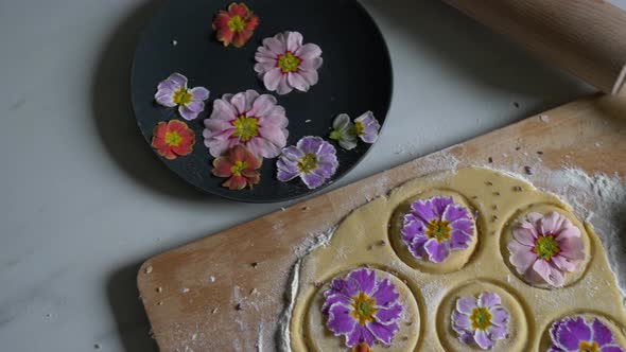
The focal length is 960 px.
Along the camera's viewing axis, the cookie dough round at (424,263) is 54.0 cm out.
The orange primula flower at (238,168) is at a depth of 55.7 cm.
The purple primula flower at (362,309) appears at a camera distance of 53.2 cm.
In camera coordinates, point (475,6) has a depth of 57.5 cm.
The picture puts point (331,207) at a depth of 55.6 cm.
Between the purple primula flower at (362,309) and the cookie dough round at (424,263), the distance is 4.4 cm.
